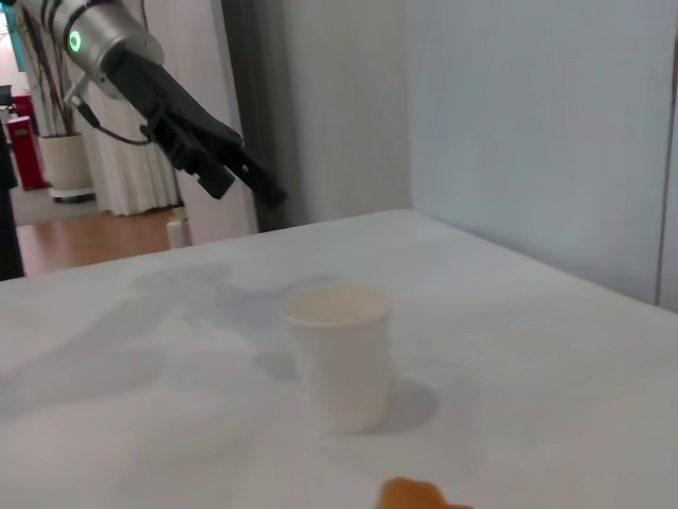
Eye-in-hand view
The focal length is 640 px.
Q1. So how much further back is the point at (485,92) than the cup at (339,354), then?
A1. Close to 338 millimetres.

Q2. How far back from the lens is the point at (348,126)?
A2. It's 1468 millimetres away.

Q3. Let me check the distance from the point at (93,455) to the cup at (339,354).
A3. They're about 173 millimetres apart.

